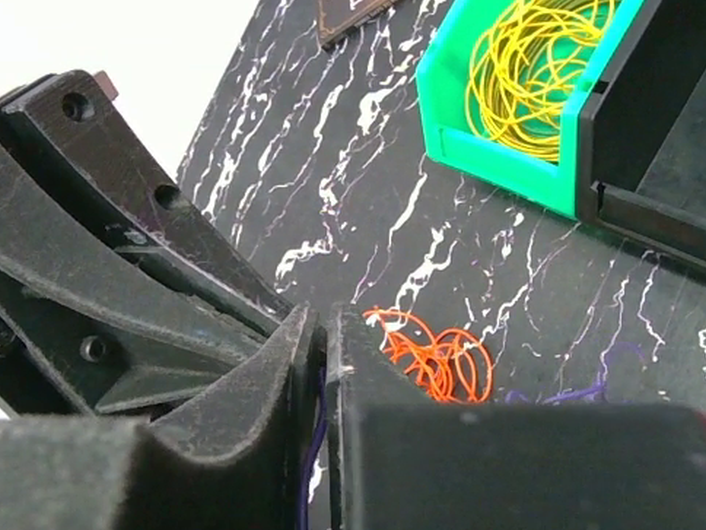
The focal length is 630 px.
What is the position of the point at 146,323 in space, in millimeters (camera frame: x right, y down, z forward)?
(-48, 13, 146)

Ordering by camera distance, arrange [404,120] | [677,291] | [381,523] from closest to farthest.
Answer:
[381,523], [677,291], [404,120]

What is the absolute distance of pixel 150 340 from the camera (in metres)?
0.16

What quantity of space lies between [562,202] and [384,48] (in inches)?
10.33

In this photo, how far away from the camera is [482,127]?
0.42 m

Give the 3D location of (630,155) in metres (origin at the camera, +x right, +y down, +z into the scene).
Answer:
(0.150, -0.059, 0.338)

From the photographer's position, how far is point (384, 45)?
0.55 meters

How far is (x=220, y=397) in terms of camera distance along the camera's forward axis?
8.8 centimetres

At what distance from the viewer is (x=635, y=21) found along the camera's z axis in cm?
30.6

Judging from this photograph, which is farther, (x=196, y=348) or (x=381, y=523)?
(x=196, y=348)

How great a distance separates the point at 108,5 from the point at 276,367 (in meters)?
0.67

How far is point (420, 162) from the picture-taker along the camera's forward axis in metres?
0.48

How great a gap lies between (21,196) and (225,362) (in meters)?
0.06

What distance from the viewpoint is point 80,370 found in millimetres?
161

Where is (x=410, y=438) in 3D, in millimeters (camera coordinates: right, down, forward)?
(3, 9, 33)

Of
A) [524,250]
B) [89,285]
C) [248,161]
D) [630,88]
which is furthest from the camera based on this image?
[248,161]

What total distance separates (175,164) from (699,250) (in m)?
0.57

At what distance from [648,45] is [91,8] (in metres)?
0.56

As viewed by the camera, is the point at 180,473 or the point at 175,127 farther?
the point at 175,127

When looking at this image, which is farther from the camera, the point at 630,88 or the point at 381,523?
the point at 630,88

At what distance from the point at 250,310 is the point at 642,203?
0.23 metres

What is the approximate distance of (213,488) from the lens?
0.05m

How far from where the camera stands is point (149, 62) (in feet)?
2.30
